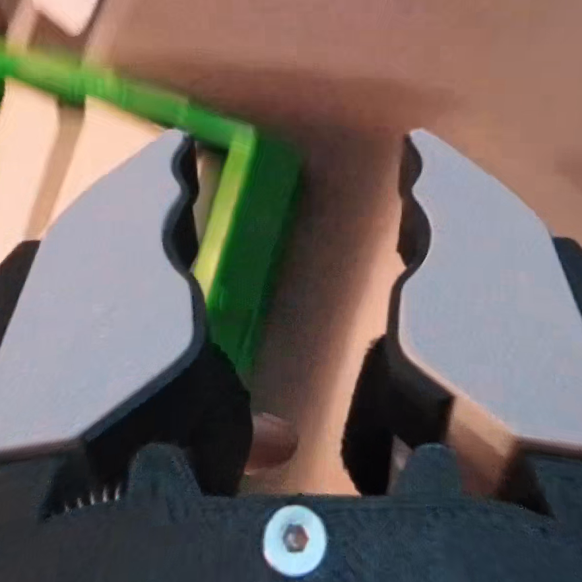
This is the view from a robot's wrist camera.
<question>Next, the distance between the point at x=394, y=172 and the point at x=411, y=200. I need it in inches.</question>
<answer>4.3 inches.</answer>
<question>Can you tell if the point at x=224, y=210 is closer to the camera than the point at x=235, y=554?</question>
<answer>No.</answer>
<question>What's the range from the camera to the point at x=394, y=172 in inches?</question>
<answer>8.0 inches.</answer>
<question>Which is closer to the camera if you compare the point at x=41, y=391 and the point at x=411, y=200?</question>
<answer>The point at x=41, y=391.</answer>
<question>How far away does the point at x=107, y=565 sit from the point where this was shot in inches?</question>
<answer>2.2 inches.</answer>
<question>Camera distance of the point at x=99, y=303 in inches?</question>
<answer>3.2 inches.</answer>
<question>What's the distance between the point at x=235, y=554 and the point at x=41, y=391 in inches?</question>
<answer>1.3 inches.</answer>
